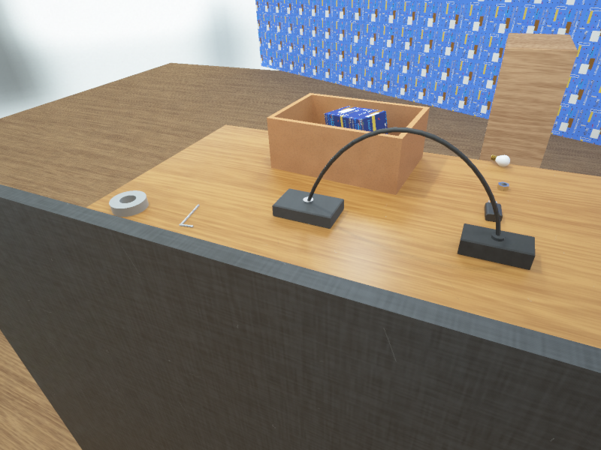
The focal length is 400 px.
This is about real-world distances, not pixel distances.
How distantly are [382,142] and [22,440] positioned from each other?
1.554 metres

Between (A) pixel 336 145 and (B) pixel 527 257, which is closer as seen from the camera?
(B) pixel 527 257

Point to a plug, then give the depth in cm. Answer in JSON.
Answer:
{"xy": [490, 212], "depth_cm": 70.7}

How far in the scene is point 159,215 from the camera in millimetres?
773

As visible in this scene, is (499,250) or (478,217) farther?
(478,217)

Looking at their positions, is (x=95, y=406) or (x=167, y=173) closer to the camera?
(x=95, y=406)

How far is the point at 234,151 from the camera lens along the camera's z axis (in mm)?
1016

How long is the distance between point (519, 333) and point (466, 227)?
414 mm

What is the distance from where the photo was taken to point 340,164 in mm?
831

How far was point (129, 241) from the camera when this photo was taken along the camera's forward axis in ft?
1.236

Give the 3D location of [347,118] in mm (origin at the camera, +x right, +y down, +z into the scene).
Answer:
(98, -221, 826)

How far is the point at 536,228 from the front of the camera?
69.0cm

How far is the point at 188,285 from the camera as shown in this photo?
0.373 meters

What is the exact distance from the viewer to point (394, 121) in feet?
3.030

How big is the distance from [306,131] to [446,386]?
0.629 meters

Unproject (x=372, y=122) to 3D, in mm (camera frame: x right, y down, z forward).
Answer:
(146, -208, 807)

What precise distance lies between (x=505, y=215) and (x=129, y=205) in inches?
27.90

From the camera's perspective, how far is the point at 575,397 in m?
0.250
